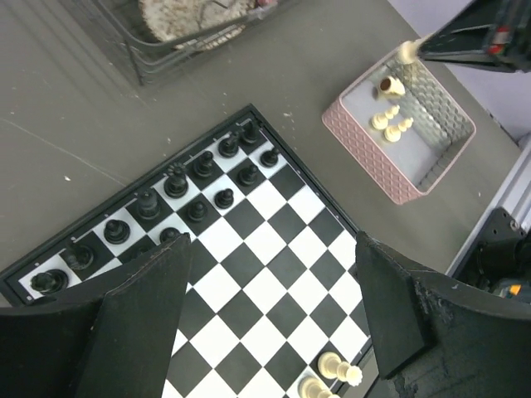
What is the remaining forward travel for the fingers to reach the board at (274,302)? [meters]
0.057 metres

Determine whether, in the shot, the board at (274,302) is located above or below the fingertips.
below

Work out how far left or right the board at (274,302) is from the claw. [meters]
0.003 metres to the right

